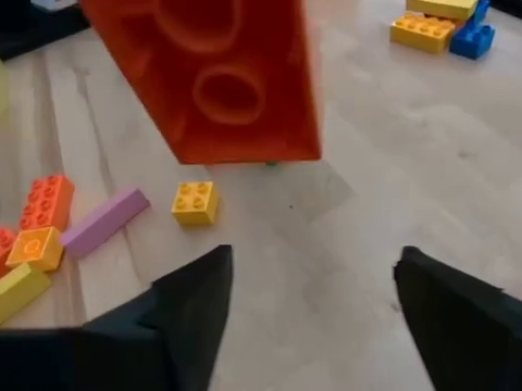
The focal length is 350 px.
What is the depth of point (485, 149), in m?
0.303
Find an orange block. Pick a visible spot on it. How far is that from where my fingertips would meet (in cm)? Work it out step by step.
Where the fingertips would meet: at (316, 258), depth ≈ 10.9 cm
Orange block: at (47, 210), depth ≈ 32.4 cm
Forward = object depth - fingertip depth = 32.4 - 10.9 = 21.5 cm
Right of the fingertips ≈ -22.8 cm
Down from the fingertips ≈ -0.8 cm
Total distance = sqrt(forward^2 + right^2 + down^2) = sqrt(21.5^2 + (-22.8)^2 + (-0.8)^2) = 31.3 cm
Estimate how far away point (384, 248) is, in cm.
26.5
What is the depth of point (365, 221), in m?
0.282
